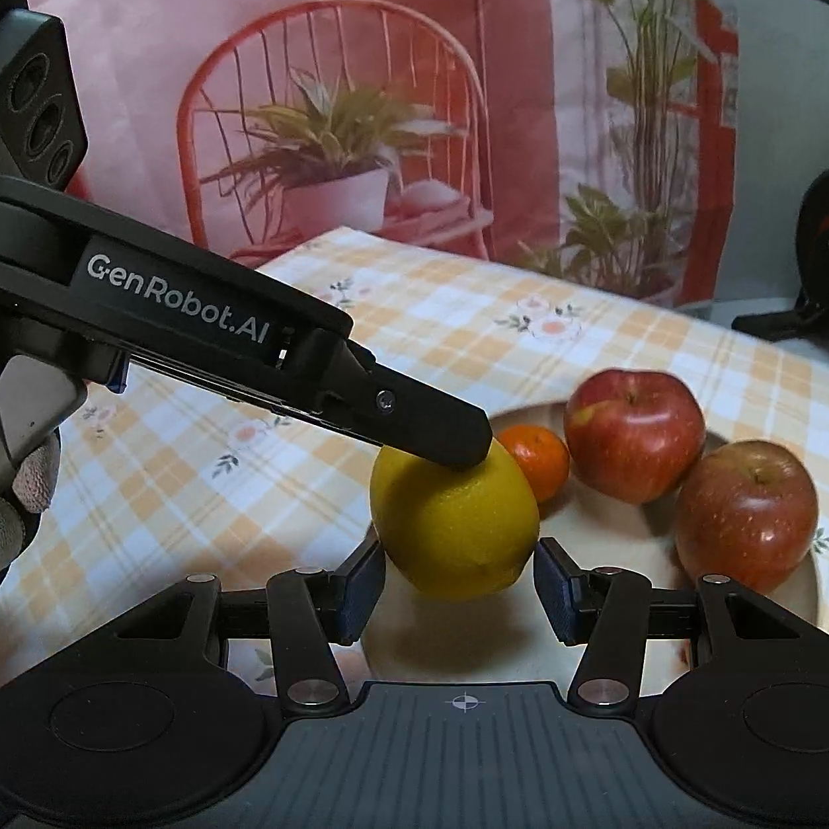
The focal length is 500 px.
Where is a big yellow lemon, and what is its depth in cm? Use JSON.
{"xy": [457, 535], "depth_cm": 12.8}
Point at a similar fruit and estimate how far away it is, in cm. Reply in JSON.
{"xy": [539, 451], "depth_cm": 22.2}
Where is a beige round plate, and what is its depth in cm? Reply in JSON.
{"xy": [417, 639], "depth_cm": 19.0}
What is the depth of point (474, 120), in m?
0.573
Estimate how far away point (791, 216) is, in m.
1.078
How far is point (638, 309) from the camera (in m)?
0.376
